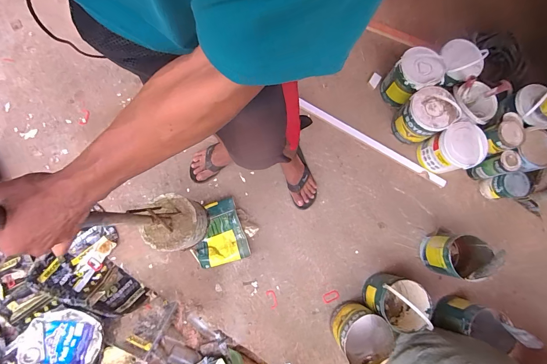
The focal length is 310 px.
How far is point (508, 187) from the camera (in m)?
1.229
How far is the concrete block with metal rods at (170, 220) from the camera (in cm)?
96.9
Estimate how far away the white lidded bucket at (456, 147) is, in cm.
124.1
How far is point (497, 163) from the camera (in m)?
1.219
